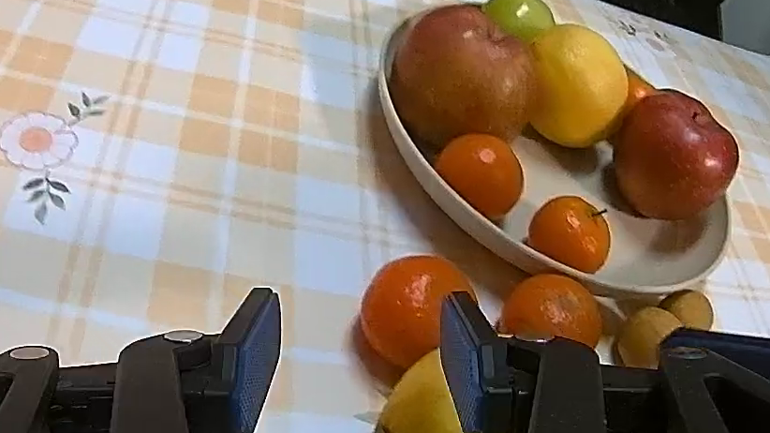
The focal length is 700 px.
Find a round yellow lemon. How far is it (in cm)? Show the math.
Position in the image: (582, 75)
Edge pixels: (578, 147), (580, 25)
Size in the image = √((580 − 578)² + (147 − 25)²) = 122 px
True size ≈ 5.9 cm
Distance from the camera = focal length × true size / size in the image = 700 × 5.9 / 122 = 33.9 cm
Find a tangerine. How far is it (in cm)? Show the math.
Position in the image: (477, 163)
Edge pixels: (453, 139), (516, 201)
Size in the image = √((516 − 453)² + (201 − 139)²) = 88 px
True size ≈ 3.5 cm
Distance from the camera = focal length × true size / size in the image = 700 × 3.5 / 88 = 27.8 cm
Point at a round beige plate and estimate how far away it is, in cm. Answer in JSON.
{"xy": [654, 257], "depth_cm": 31.2}
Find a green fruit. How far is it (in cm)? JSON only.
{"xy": [524, 15], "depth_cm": 35.5}
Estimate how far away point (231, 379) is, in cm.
10.2
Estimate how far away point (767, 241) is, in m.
0.364
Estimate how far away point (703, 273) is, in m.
0.278
